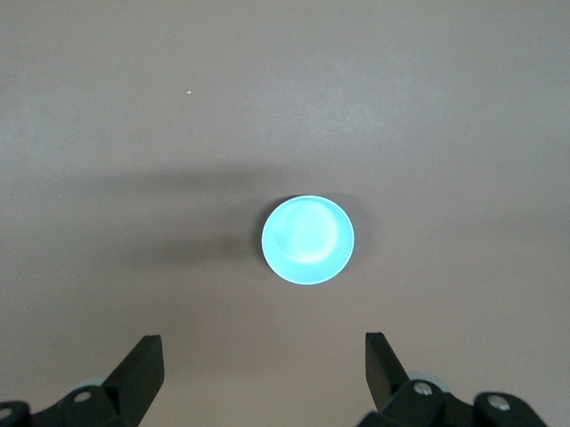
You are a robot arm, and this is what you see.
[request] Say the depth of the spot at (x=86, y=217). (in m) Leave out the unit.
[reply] 0.476
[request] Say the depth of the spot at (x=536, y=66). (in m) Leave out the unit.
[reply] 0.440
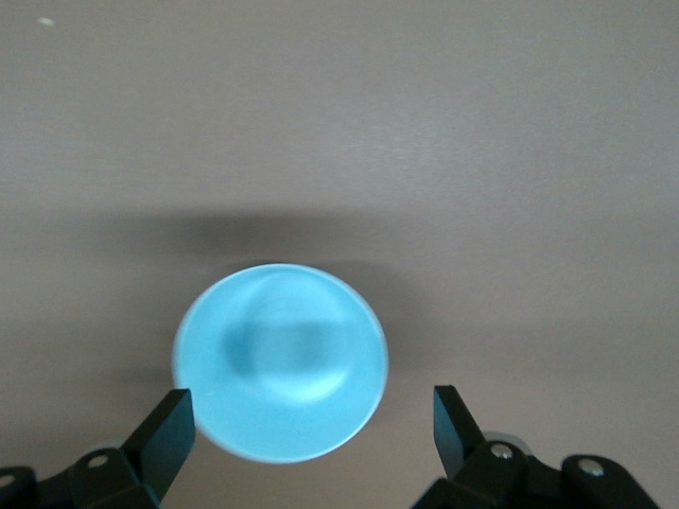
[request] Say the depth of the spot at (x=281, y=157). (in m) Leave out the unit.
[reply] 0.262
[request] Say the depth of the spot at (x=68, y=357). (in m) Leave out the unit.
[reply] 0.281
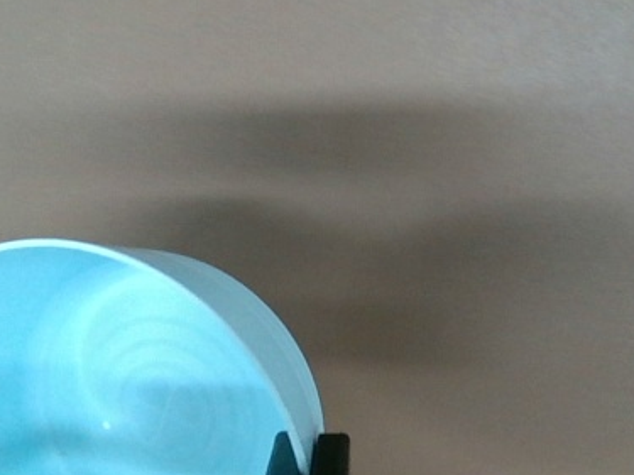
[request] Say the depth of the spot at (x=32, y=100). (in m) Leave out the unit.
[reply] 0.305
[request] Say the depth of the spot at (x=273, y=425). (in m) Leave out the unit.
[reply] 0.187
